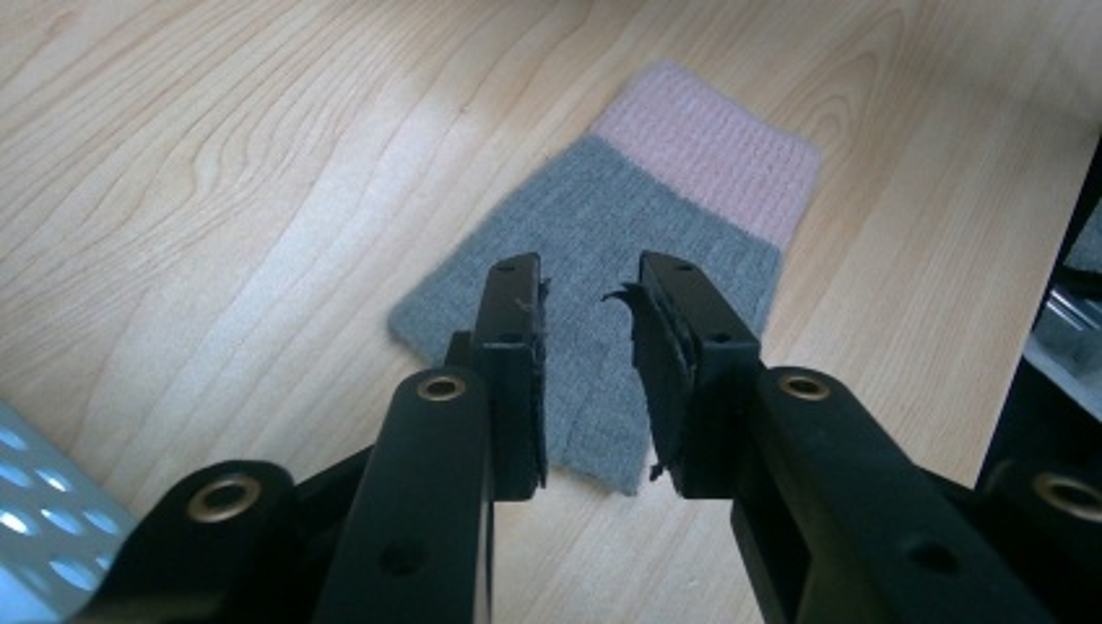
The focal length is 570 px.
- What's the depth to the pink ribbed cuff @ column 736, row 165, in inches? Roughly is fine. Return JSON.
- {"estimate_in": 9}
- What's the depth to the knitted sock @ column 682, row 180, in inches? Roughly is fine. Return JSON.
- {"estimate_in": 9}
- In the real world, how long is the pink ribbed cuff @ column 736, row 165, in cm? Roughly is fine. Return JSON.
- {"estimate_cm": 9}
